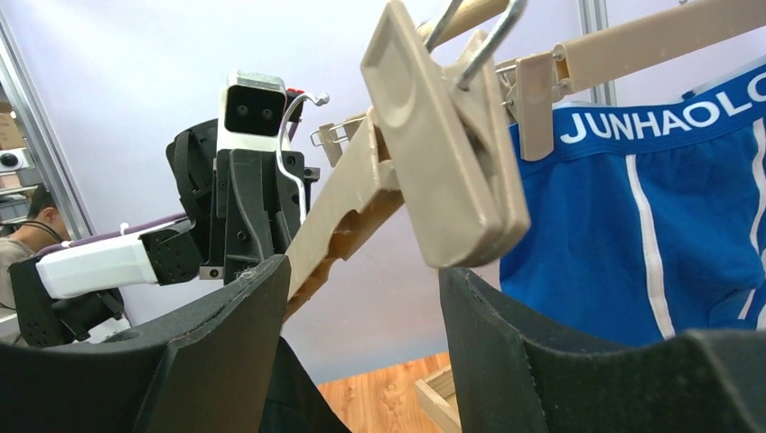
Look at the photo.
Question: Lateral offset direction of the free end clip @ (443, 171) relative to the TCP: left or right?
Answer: Right, I think.

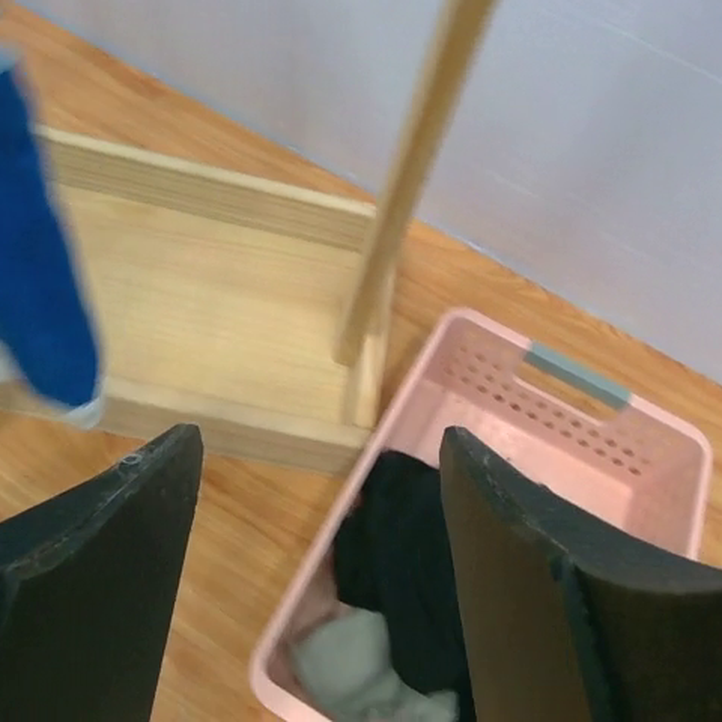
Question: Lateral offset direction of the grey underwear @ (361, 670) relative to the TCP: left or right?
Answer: Right, I think.

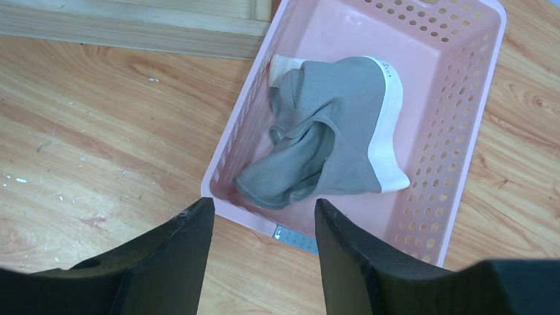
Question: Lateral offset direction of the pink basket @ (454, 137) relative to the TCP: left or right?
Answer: Right, I think.

